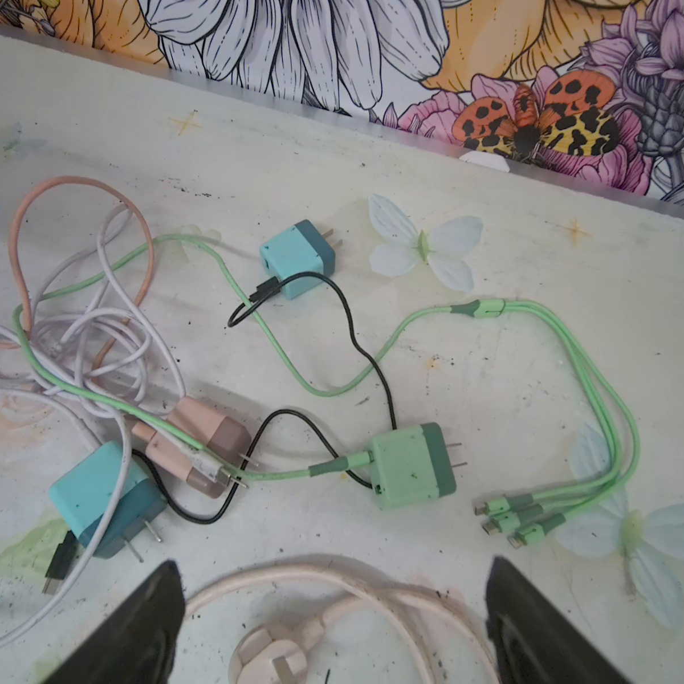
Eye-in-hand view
For the green charger at column 414, row 465 to get to the pale pink three-pin plug at column 271, row 657, it must be dragged across the image to the left.
The vertical direction in the picture that takes the pale pink three-pin plug at column 271, row 657 to the green charger at column 414, row 465 is up.
